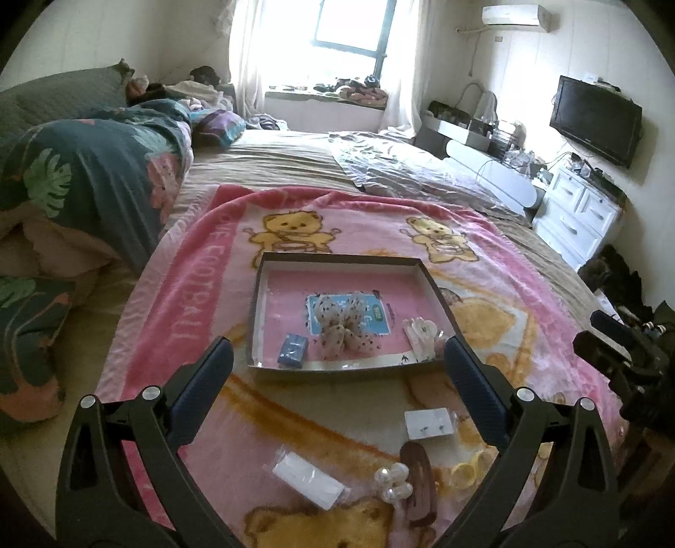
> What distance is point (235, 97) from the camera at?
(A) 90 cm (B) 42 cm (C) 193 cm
C
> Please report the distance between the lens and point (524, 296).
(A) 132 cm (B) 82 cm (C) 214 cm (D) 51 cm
D
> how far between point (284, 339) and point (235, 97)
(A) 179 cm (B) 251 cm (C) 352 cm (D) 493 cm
B
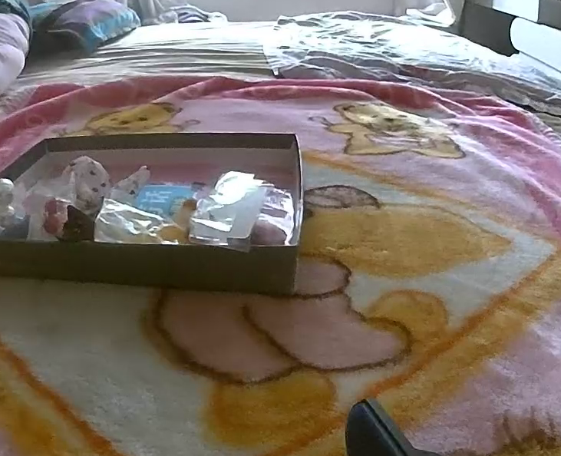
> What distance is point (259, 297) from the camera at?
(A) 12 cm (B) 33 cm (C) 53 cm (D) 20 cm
B
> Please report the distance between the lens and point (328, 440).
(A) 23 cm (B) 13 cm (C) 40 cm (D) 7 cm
A
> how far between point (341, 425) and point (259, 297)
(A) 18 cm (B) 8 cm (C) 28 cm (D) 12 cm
D
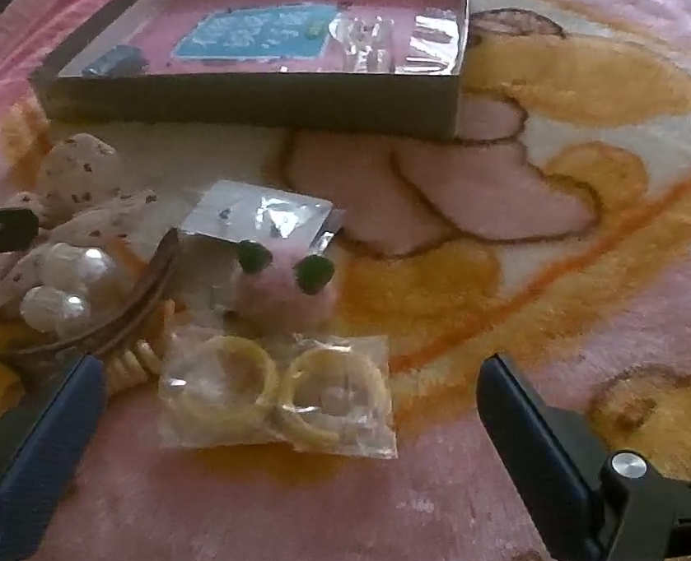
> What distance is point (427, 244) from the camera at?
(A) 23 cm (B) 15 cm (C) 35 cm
A
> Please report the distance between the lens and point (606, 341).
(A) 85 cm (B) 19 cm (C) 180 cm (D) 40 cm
B
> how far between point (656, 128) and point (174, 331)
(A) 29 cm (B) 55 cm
A
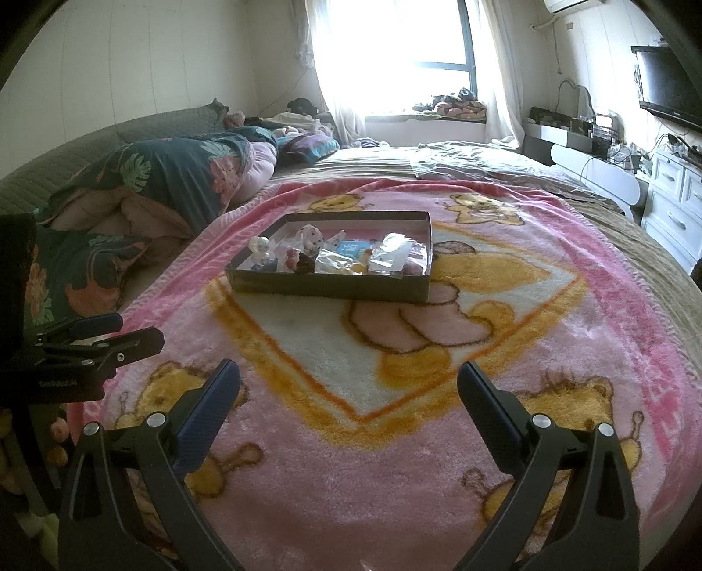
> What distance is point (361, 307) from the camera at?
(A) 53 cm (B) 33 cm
B
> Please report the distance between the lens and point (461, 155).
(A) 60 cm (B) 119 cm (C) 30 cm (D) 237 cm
B
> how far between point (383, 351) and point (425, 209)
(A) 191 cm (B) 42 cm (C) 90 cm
B
